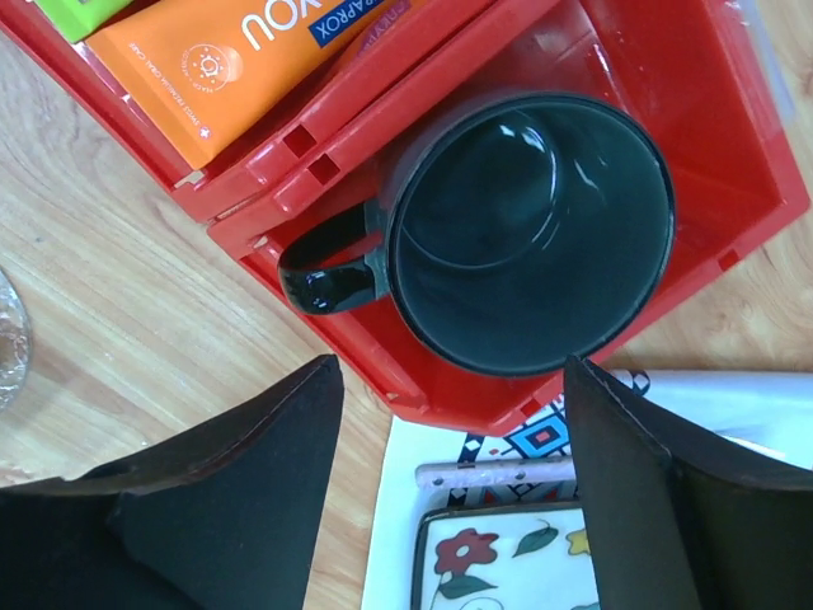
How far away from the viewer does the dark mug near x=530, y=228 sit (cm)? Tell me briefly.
24.1 cm or so.
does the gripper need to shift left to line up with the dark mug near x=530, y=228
Nope.
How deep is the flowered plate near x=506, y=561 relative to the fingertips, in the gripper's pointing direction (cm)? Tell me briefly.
Approx. 0.8 cm.
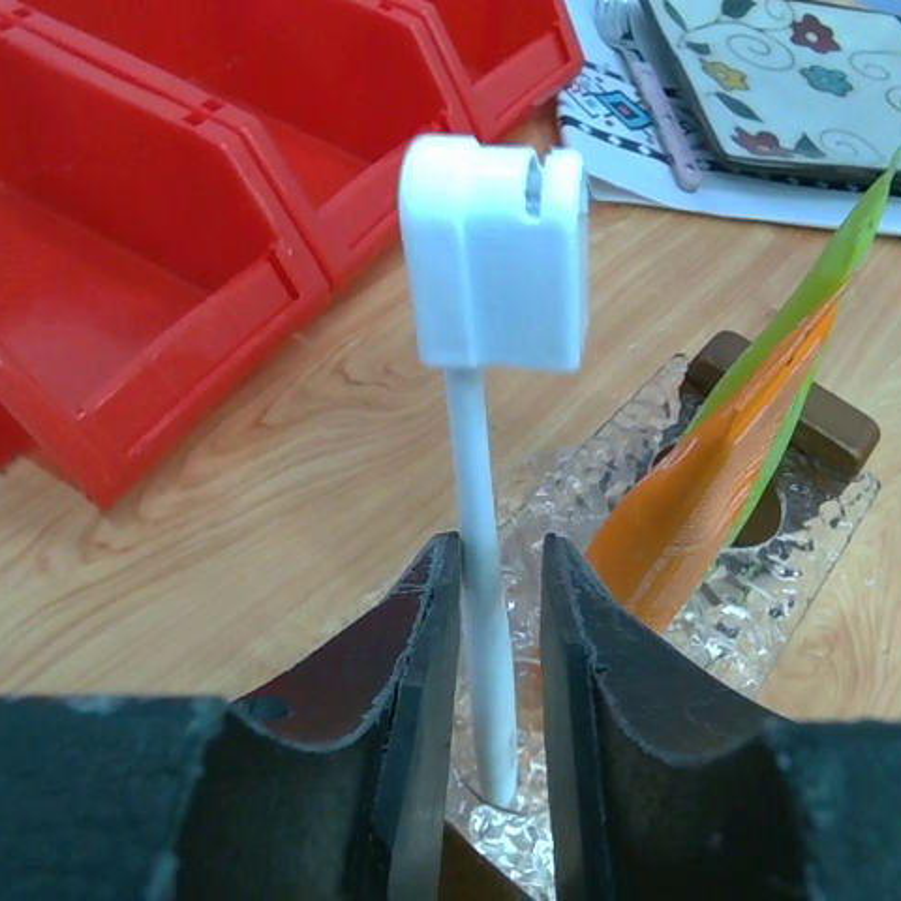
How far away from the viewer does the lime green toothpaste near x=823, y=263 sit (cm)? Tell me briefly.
16.7 cm or so.
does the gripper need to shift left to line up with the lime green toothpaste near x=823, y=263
Nope.
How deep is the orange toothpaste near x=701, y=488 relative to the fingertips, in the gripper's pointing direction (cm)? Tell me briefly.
Approx. 0.6 cm.
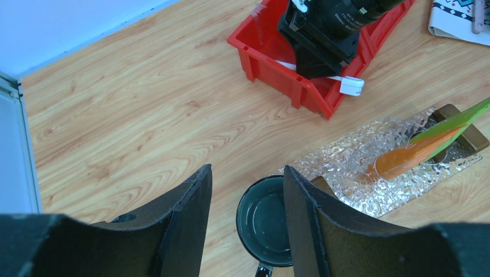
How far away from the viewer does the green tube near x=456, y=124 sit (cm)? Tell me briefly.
20.0 cm or so.
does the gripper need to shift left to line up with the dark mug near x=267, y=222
Nope.
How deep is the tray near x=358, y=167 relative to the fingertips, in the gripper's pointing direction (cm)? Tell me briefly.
Approx. 11.0 cm.
